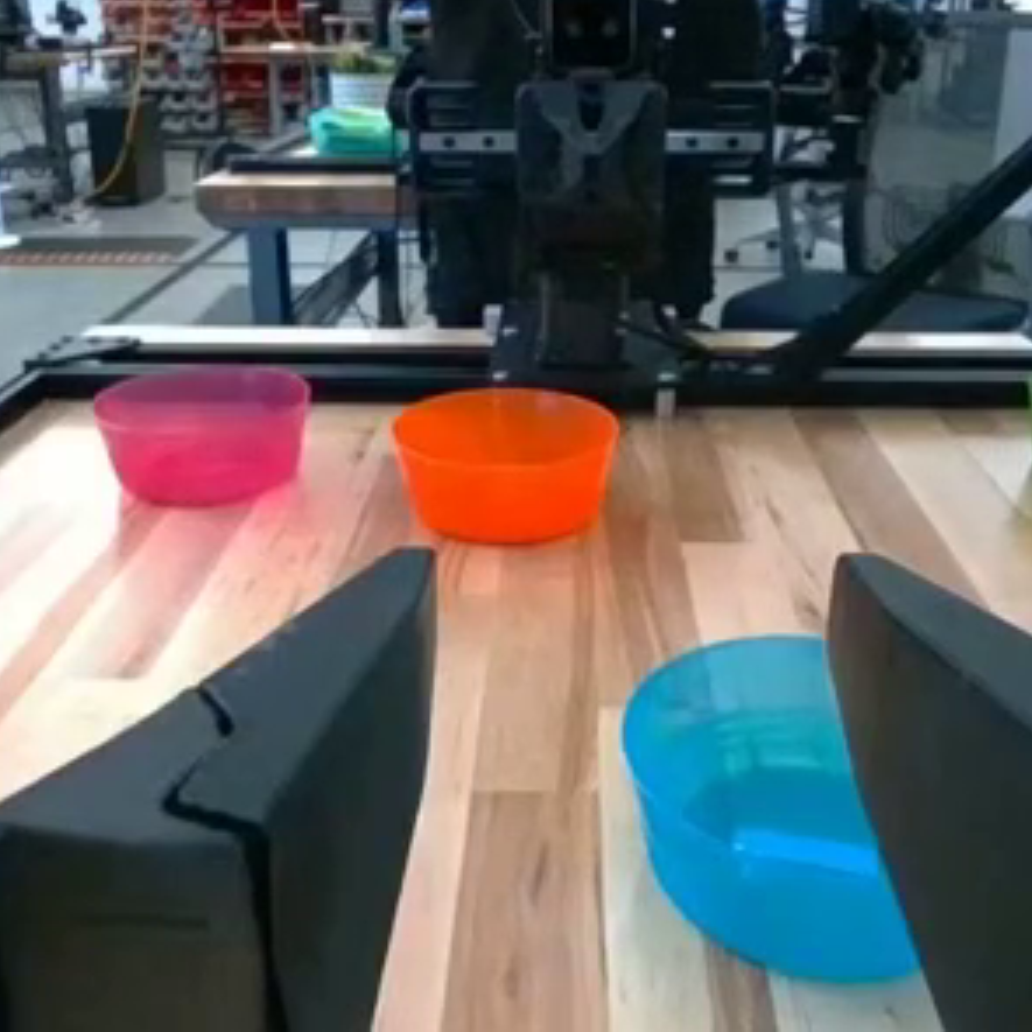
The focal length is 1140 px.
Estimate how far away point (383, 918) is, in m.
0.09
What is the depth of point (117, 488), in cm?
62.9
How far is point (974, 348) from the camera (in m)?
0.83
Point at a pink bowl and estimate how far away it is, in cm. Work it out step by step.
Location: (197, 421)
Endpoints: (106, 437), (299, 437)
Size in pixels = 299 - 106 = 193 px
Actual size ~ 10.2 cm
Depth = focal length * actual size / size in pixels = 1140 * 10.2 / 193 = 60.2 cm
